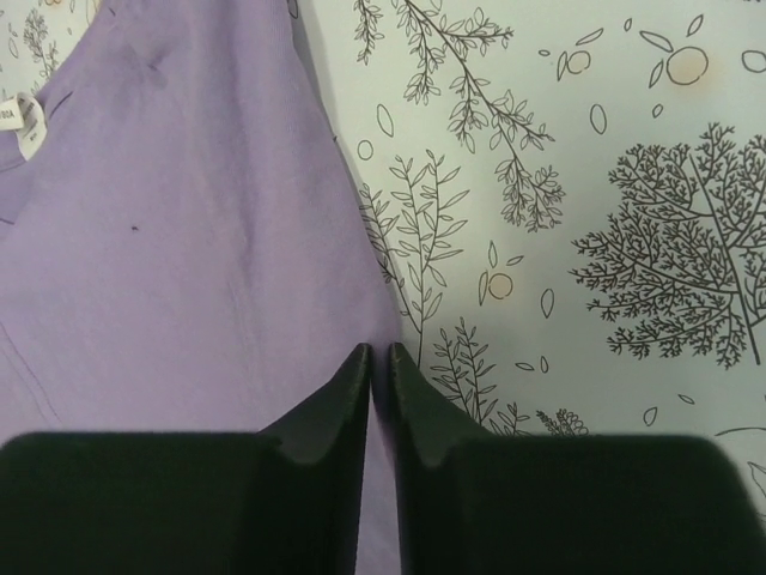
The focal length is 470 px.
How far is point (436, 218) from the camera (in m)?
0.145
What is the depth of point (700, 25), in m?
0.114
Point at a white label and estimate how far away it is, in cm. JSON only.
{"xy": [30, 137], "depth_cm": 22.6}
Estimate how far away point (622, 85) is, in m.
0.122
